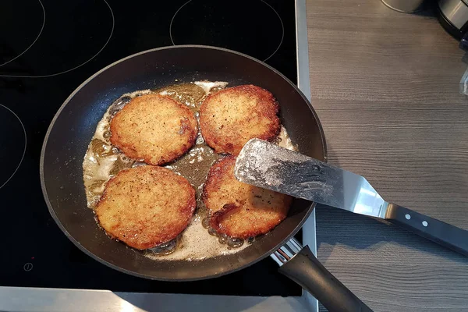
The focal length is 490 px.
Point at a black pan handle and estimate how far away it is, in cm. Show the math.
Pixel: (316, 278)
Opposite edges: (279, 249), (371, 311)
Size in pixels = √((371 − 279)² + (311 − 249)²) = 111 px
True size ≈ 10.3 cm
Distance from the camera = focal length × true size / size in pixels = 490 × 10.3 / 111 = 45.5 cm
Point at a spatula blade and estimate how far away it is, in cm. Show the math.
Pixel: (306, 178)
Opposite edges: (239, 156), (387, 206)
Size in pixels = √((387 − 239)² + (206 − 156)²) = 156 px
True size ≈ 15.6 cm
Distance from the camera = focal length × true size / size in pixels = 490 × 15.6 / 156 = 49.0 cm
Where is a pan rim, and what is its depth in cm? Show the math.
Pixel: (149, 276)
Opposite edges: (41, 187), (324, 147)
Size in pixels = √((324 − 41)² + (187 − 147)²) = 286 px
True size ≈ 27.7 cm
Distance from the camera = focal length × true size / size in pixels = 490 × 27.7 / 286 = 47.5 cm
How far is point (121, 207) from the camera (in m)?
0.538
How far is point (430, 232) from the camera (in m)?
0.507
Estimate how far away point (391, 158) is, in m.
0.580
